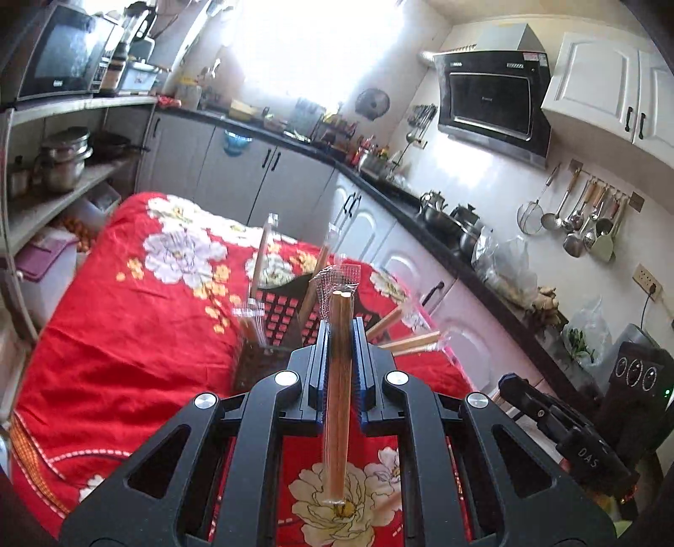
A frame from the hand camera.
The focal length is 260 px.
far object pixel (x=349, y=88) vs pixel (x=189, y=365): pixel (x=349, y=88)
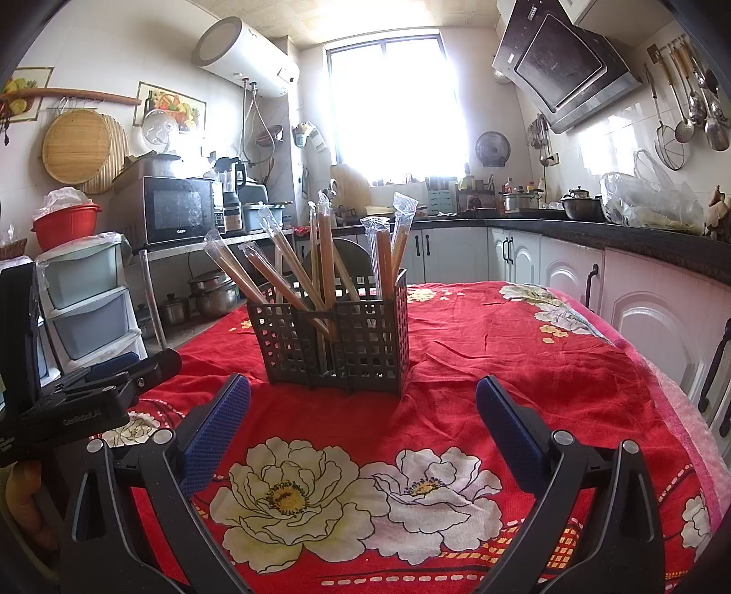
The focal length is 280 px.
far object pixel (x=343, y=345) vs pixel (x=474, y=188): pixel (x=474, y=188)
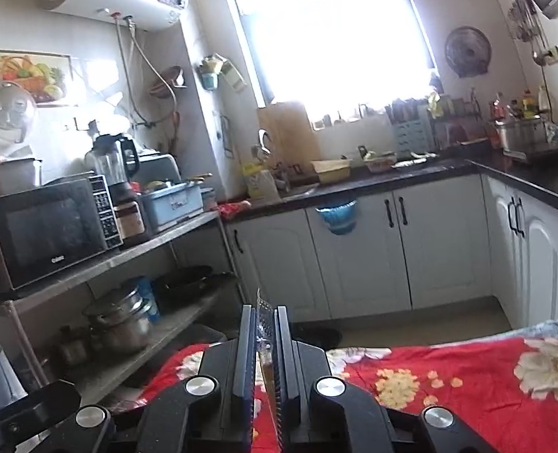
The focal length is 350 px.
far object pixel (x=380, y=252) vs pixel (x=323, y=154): pixel (x=323, y=154)
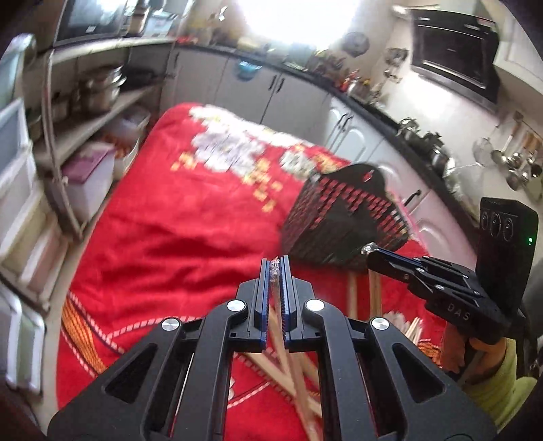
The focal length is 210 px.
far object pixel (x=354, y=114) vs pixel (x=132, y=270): pixel (x=354, y=114)
